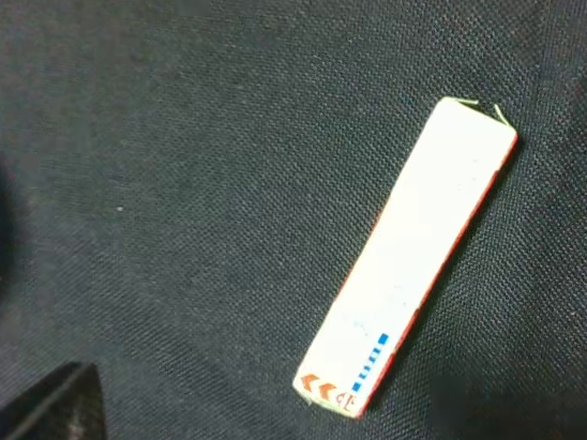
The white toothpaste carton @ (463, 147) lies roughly 0.13 m from the fingertips.
